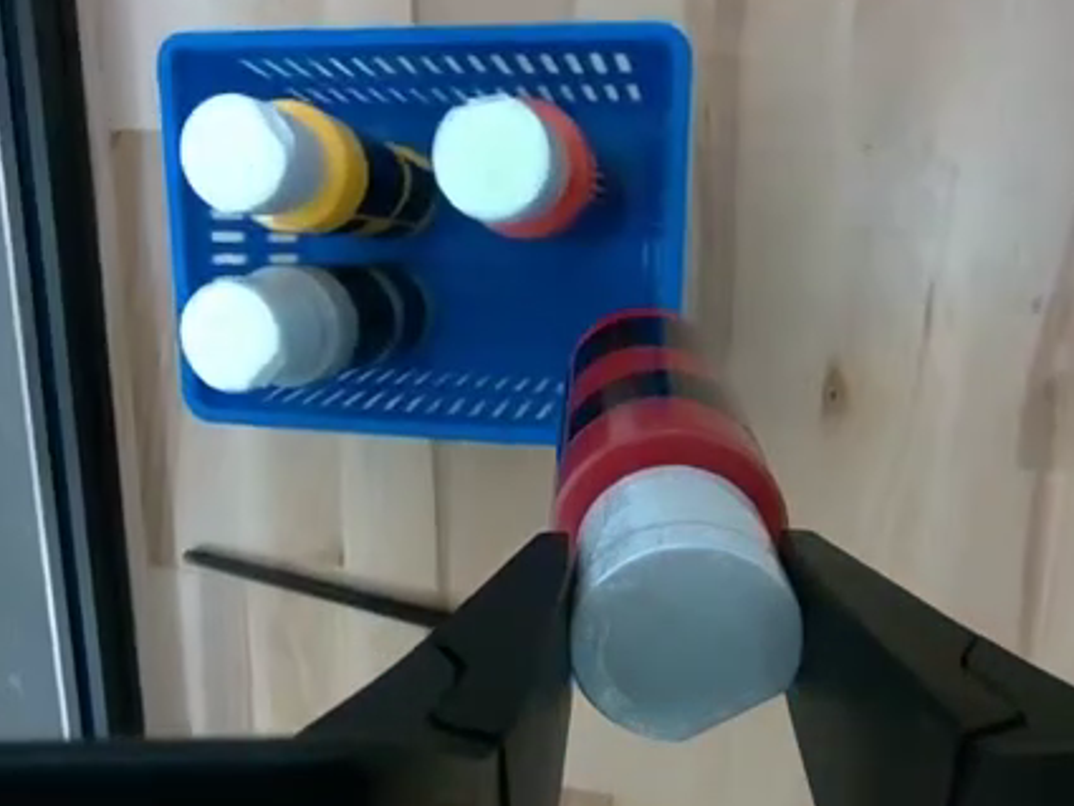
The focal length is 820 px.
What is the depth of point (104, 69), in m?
0.293
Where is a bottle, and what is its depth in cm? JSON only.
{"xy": [279, 165], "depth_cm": 18.7}
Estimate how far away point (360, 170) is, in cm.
21.6
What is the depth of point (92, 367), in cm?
31.1
